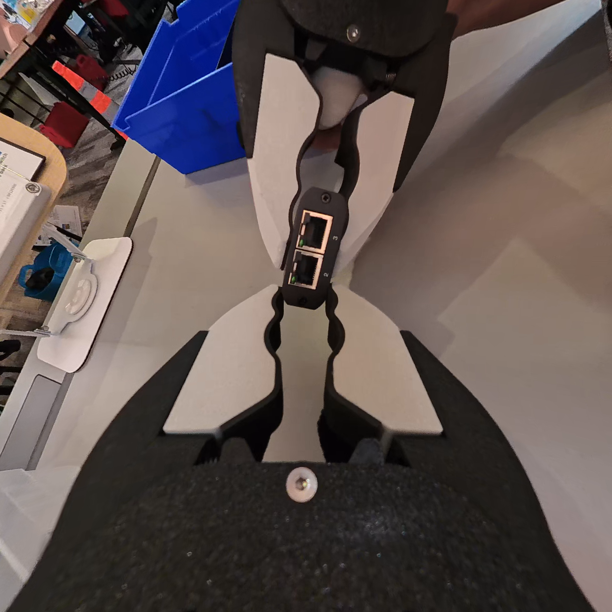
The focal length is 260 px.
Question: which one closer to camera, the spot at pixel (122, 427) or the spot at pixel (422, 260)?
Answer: The spot at pixel (122, 427)

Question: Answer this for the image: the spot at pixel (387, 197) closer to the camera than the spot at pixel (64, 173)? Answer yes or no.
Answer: Yes

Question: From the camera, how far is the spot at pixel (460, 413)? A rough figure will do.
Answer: About 7 cm

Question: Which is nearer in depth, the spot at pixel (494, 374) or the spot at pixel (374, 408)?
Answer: The spot at pixel (374, 408)

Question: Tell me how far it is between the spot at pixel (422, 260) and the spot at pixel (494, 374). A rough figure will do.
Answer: About 10 cm

